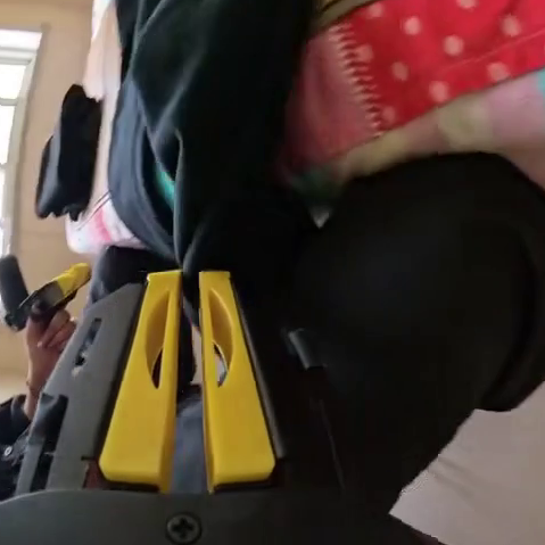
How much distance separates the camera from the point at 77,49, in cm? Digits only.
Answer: 142.3
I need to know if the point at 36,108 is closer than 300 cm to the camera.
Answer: Yes
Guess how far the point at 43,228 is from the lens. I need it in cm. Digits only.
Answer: 142.4
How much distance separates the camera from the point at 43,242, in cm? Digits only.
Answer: 142.8
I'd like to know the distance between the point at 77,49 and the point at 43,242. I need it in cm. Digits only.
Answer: 122.7
